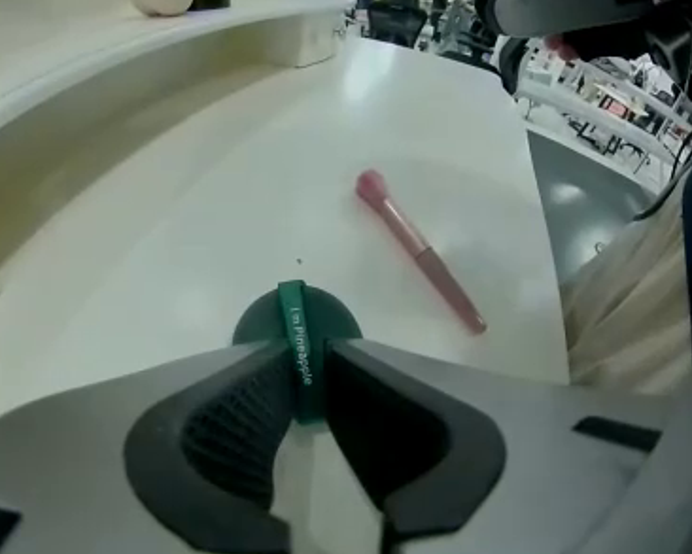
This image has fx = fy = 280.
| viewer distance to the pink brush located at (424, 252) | 16.1 cm |
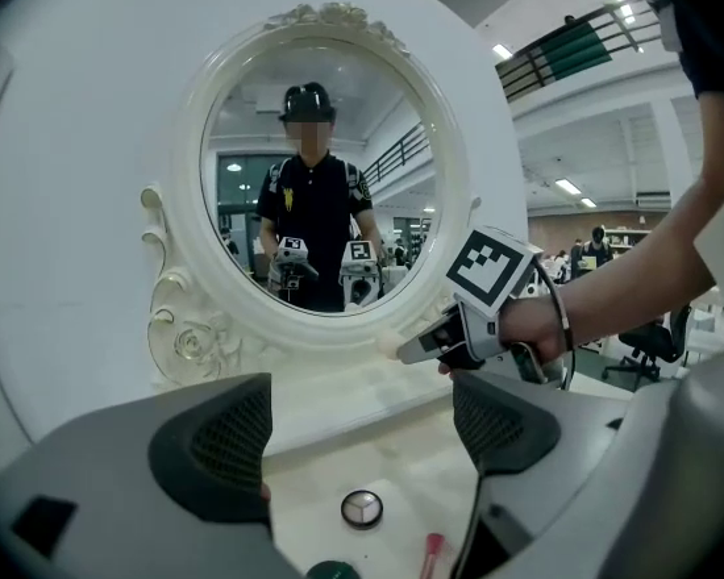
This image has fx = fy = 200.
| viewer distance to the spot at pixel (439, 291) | 37.7 cm |
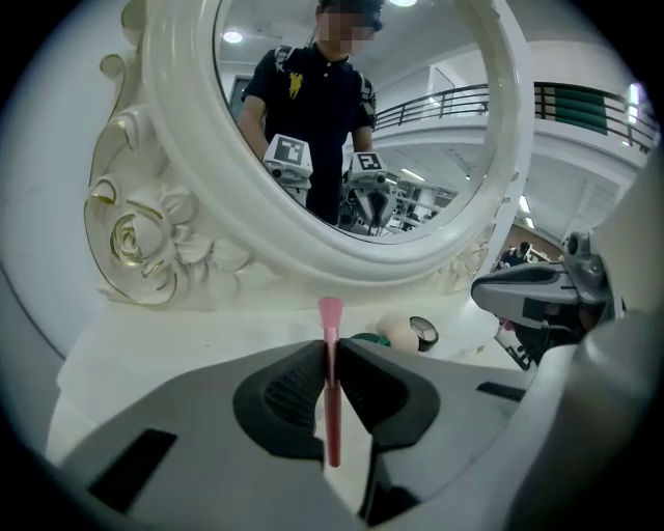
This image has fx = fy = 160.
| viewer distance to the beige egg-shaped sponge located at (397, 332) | 15.9 cm |
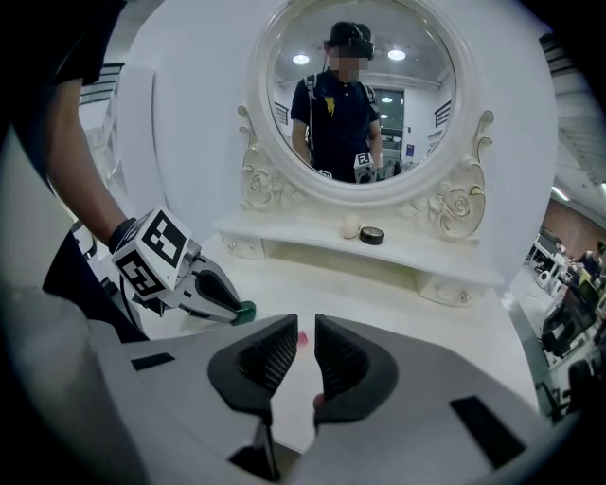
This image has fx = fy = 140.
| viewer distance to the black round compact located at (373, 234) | 26.3 cm |
